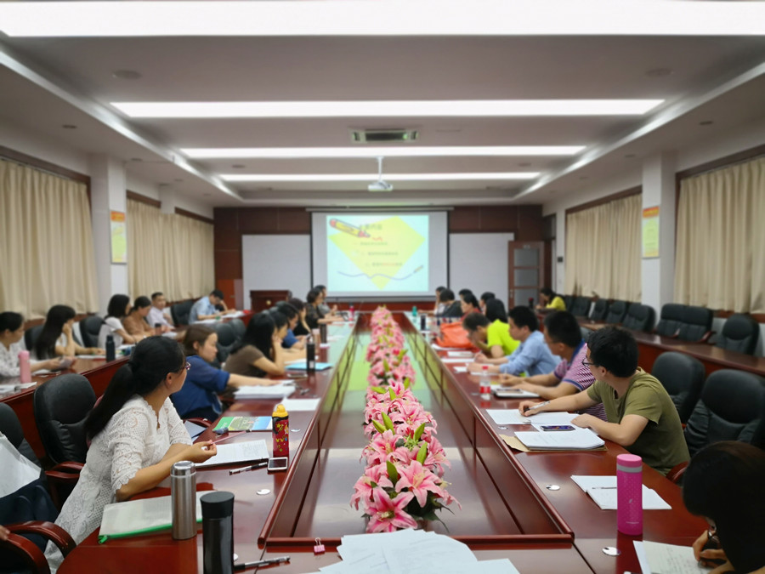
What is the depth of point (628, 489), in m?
1.60
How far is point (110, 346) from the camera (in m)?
5.06
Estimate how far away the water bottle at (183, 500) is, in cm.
166.2
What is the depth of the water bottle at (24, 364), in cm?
392.0
